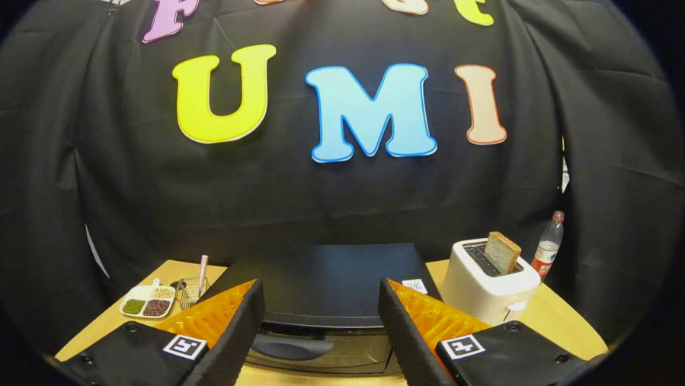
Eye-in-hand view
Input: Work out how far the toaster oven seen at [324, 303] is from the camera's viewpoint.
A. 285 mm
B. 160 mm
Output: A
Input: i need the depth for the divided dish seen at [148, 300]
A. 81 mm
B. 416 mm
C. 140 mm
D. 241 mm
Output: B
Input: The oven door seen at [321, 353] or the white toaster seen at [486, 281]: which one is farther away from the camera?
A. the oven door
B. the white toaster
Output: B
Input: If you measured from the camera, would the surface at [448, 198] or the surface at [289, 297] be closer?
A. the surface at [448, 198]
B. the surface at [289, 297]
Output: B
